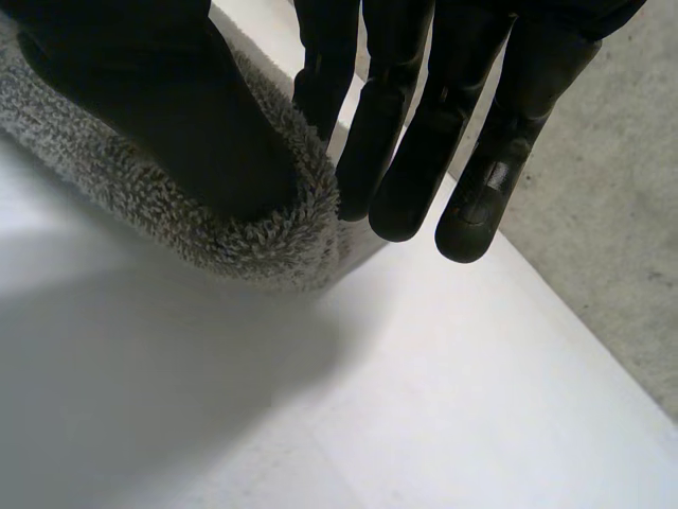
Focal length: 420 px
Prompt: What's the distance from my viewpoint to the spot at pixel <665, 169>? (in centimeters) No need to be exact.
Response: Close to 51 centimeters.

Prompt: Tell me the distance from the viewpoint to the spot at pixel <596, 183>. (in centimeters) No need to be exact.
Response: 55 centimeters.

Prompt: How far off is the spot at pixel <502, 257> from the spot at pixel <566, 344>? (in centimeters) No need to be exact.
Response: Roughly 13 centimeters.

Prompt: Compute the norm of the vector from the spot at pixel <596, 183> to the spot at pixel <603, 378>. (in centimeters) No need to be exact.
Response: Looks like 25 centimeters.

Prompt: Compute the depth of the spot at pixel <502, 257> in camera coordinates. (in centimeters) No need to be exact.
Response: 56 centimeters or so.

